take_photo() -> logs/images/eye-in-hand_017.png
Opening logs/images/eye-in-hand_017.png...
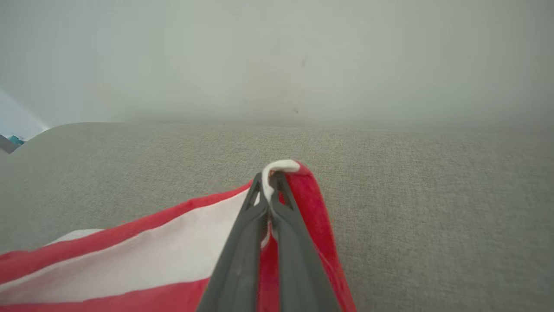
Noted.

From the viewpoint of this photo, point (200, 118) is 0.468 metres away.
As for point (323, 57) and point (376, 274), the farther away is point (323, 57).
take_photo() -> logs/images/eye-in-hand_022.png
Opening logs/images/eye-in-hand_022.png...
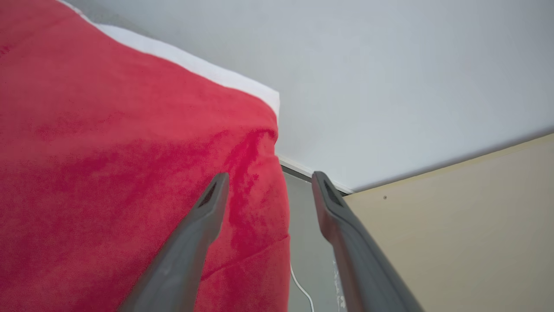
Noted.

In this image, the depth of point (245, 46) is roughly 0.375 metres.
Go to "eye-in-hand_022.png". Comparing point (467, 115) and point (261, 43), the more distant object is point (467, 115).
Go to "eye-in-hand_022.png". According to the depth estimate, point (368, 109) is 0.507 metres from the camera.
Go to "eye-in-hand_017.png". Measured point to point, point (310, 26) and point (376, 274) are 0.291 metres apart.
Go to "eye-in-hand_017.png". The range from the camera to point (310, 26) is 0.271 metres.
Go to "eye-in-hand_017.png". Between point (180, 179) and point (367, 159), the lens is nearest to point (367, 159).
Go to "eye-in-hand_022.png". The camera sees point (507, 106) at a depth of 0.484 metres.
